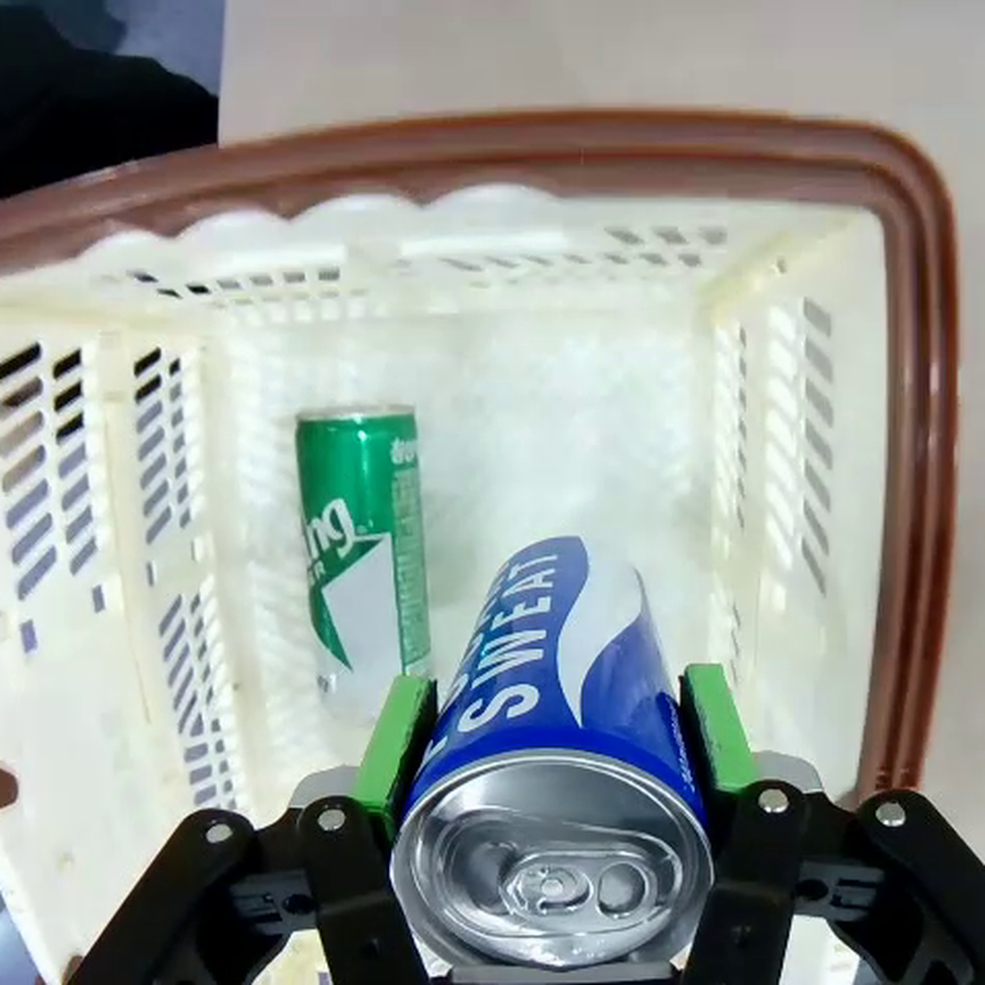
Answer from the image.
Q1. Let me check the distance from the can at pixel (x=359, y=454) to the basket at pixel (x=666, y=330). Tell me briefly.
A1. The 3D distance between the can at pixel (x=359, y=454) and the basket at pixel (x=666, y=330) comes to 14.3cm.

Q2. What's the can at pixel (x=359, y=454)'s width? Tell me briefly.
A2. Side to side, the width of the can at pixel (x=359, y=454) is about 5.0cm.

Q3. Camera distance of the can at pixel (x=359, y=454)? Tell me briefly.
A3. Looking through the camera, the can at pixel (x=359, y=454) is about 28.5cm away.

